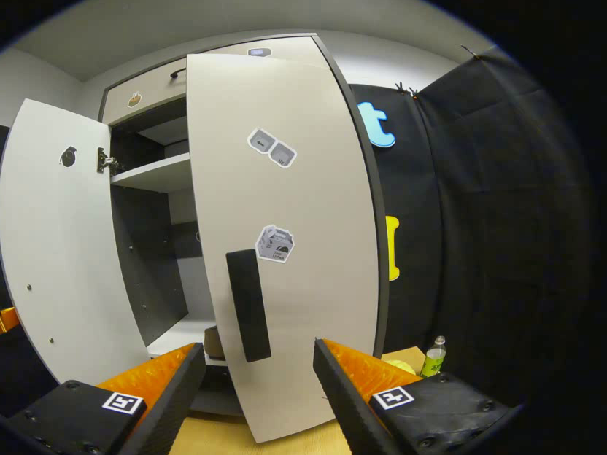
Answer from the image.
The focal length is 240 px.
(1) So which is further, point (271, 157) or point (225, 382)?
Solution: Point (225, 382)
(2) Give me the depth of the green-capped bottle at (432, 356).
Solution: 0.551 meters
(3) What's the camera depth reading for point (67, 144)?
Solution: 0.226 meters
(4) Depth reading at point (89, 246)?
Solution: 0.286 meters
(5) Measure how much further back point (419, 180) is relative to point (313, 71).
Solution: 0.711 meters
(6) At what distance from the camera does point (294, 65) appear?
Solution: 0.342 meters
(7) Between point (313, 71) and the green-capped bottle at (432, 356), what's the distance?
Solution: 0.880 meters
